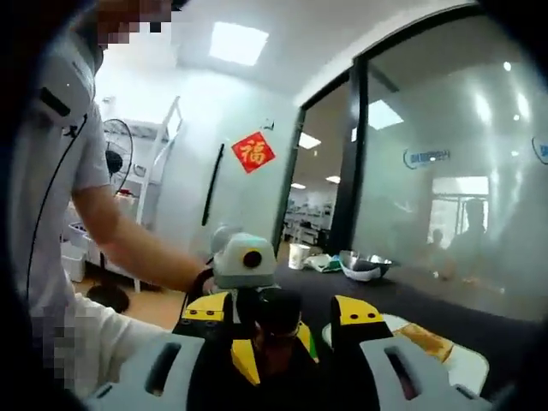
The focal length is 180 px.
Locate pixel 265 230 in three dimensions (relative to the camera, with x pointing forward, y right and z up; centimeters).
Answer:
(171.3, -18.1, -19.3)

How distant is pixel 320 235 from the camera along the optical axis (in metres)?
1.255

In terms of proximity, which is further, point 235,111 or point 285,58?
point 235,111

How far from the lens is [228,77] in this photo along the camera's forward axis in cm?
156.3

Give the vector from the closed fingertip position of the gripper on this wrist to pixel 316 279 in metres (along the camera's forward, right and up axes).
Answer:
(0.386, 0.086, -0.153)

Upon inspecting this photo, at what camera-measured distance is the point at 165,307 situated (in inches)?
42.56

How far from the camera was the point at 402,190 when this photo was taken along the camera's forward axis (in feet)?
2.145

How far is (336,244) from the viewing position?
0.917 metres

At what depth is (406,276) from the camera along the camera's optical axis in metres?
0.563

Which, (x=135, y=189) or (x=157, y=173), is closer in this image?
(x=135, y=189)

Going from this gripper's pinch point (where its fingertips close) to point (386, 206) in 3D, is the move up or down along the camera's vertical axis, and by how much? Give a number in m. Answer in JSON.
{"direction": "up", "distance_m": 0.072}

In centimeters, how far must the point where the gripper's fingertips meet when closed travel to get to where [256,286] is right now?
9.8

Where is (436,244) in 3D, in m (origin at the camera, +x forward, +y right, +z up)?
(0.475, 0.550, -0.123)

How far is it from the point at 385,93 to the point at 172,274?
1.207 m

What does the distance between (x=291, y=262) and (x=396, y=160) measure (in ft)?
2.119

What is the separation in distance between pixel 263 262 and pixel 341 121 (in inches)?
53.49

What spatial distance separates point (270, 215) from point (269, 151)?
0.620 meters

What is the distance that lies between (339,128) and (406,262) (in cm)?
106.9

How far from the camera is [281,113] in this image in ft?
5.722

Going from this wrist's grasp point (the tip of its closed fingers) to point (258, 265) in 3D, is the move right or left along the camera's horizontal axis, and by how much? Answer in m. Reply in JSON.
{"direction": "left", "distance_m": 0.041}

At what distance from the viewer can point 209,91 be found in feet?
4.985

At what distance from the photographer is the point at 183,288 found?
24.3 centimetres

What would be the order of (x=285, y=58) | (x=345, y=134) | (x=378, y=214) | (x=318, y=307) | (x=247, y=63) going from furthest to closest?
(x=247, y=63) > (x=285, y=58) > (x=345, y=134) > (x=378, y=214) > (x=318, y=307)

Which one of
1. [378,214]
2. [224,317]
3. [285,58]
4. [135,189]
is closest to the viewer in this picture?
[224,317]

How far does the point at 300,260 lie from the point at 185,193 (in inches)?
52.94

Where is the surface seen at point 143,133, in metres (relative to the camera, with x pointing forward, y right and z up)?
(1.152, -1.266, 0.697)
